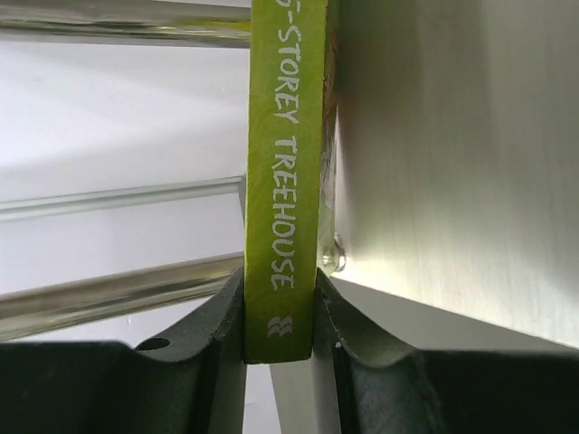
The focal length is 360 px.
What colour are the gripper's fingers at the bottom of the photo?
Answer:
The gripper's fingers are black.
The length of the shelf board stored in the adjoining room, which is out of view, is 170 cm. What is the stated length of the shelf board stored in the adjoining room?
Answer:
The stated length of the shelf board is 170 cm.
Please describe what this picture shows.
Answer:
The picture shows a green book spine with white hand-drawn lettering at the tips of a black gripper, beside a plain pale surface and several shiny metal bars set against a white background.
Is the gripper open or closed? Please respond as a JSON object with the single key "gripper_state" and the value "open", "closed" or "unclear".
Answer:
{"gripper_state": "closed"}
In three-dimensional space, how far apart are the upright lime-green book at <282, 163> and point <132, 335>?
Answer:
The actual distance between the upright lime-green book at <282, 163> and point <132, 335> is close to 68.3 centimetres.
